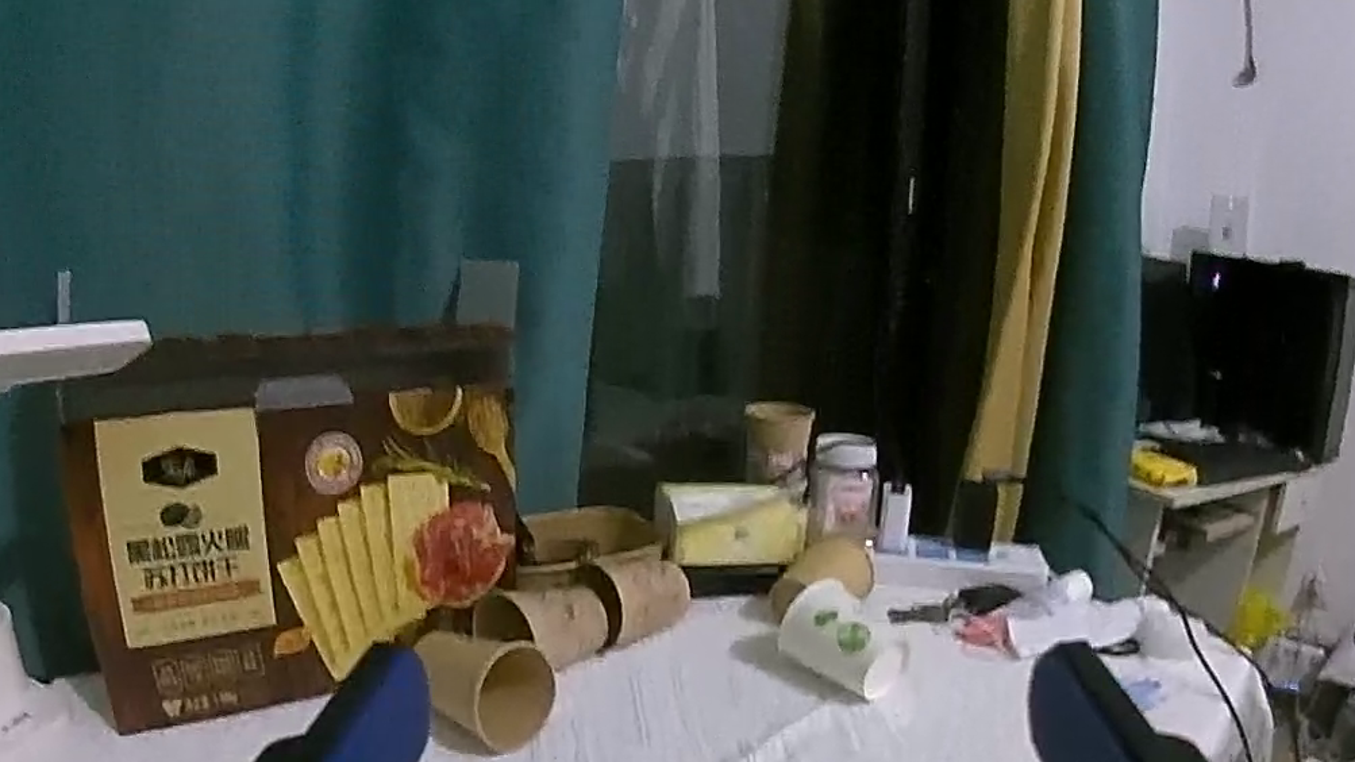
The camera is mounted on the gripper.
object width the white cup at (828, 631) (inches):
2.5
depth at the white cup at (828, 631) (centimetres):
59.9
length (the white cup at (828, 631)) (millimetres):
98
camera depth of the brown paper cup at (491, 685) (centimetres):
53.0
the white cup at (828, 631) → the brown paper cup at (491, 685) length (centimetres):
24.7
